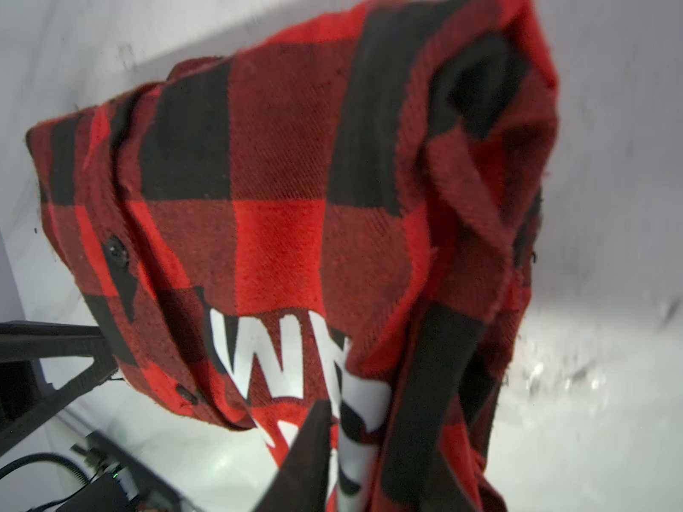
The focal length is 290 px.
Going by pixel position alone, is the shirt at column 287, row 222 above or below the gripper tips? above
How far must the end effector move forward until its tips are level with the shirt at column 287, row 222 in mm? 19 millimetres
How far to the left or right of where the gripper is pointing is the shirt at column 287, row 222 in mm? left 21 millimetres
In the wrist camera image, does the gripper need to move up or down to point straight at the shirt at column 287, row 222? up
